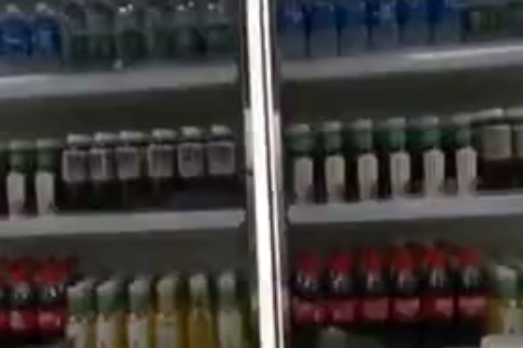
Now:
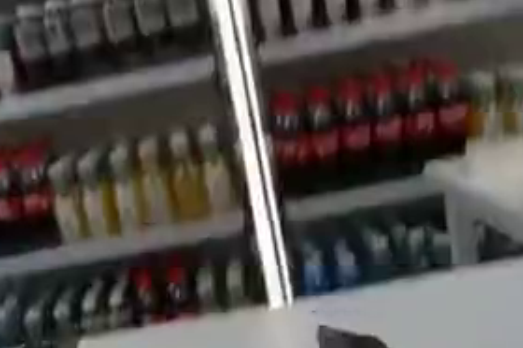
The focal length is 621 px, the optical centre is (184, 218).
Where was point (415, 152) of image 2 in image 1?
[430, 335]
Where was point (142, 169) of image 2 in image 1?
[159, 304]
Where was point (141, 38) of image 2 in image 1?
[178, 180]
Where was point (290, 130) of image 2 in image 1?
[309, 290]
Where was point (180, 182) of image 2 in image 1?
[194, 324]
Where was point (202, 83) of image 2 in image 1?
[231, 231]
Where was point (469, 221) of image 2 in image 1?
out of view
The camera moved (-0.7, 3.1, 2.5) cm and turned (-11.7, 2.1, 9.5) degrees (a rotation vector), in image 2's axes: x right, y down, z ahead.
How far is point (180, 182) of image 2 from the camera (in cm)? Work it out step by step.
In image 1: (194, 324)
Lens distortion: small
Corrected for the turn = (194, 324) rotated by (11.7, -2.1, -9.5) degrees = (178, 196)
Parallax in y = 196 - 182 = 14 px
Pixels from centre = 196 - 218 = -22 px
Depth = (focal length × move down - pixels from centre × move ahead) / parallax = (621 × 3.1 - (-22) × 2.5) / 14 = (1925.1 - (-55)) / 14 = 1980.1 / 14 = 141.4 cm
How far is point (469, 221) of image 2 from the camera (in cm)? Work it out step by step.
In image 1: out of view, so can't triangulate
Depth ≈ 120.5 cm
